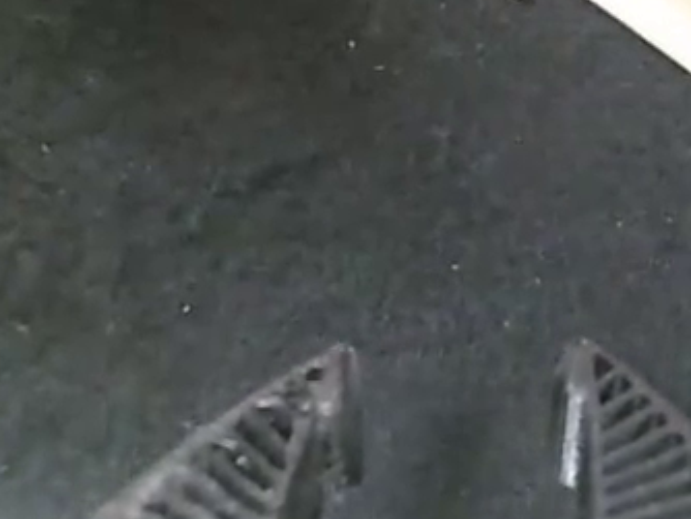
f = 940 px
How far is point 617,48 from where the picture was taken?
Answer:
It's about 17.3 cm away.
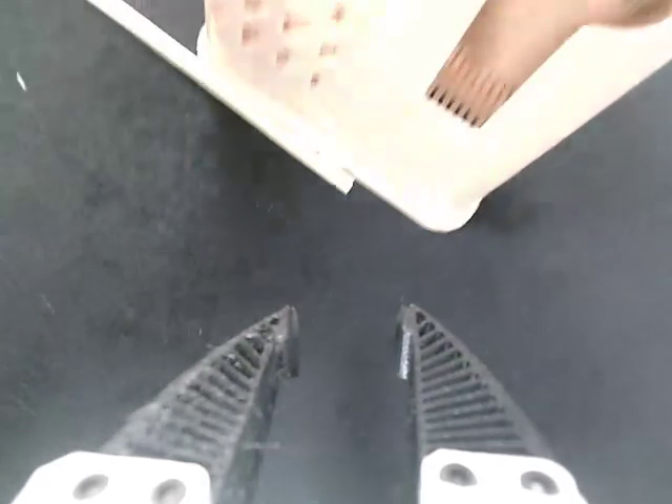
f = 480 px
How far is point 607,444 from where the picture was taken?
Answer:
It's about 19.8 cm away.
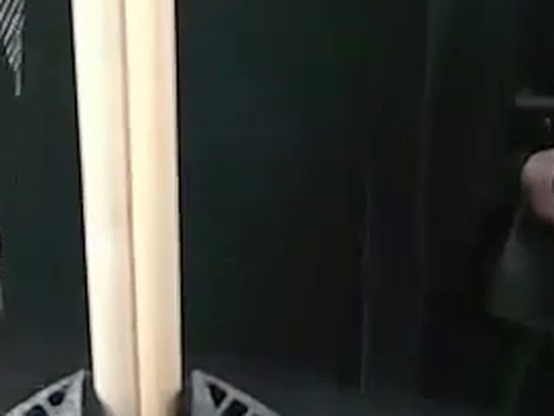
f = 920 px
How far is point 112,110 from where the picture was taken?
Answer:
It's about 12.1 cm away.
